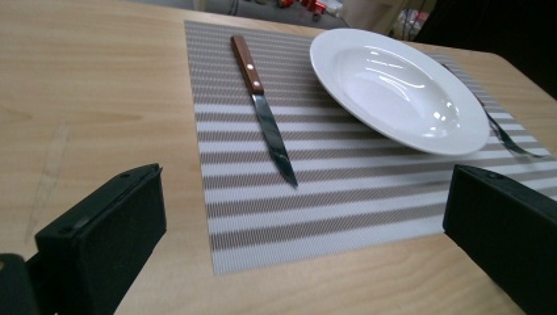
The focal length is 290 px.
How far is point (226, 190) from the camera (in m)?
0.21
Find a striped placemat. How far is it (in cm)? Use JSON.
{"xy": [368, 200], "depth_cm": 23.9}
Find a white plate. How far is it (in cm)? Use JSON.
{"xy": [392, 85], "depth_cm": 35.6}
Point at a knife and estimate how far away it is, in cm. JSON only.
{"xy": [271, 133], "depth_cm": 25.5}
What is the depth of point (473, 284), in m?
0.22
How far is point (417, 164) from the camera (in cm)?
28.6
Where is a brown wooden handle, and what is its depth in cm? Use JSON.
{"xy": [241, 49], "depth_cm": 31.8}
